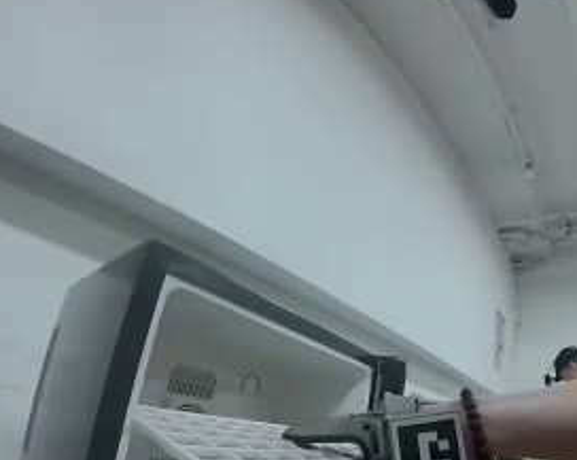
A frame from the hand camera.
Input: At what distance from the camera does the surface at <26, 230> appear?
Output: 657 mm
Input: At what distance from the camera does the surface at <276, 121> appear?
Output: 1117 mm
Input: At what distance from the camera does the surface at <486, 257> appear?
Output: 2474 mm
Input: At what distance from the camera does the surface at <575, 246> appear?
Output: 2785 mm
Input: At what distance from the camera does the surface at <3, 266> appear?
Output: 602 mm
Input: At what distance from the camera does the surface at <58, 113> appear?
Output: 658 mm
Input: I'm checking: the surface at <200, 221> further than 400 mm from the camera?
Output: yes
